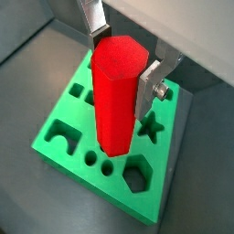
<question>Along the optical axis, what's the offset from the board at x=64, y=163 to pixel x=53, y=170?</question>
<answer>4.3 cm.</answer>
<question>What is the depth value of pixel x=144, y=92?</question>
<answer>11.8 cm.</answer>
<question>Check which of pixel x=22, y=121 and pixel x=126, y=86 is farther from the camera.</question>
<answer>Pixel x=22, y=121.</answer>
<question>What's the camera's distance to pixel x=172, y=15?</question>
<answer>6.6 cm.</answer>
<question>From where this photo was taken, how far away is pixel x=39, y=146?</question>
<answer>25.3 cm.</answer>
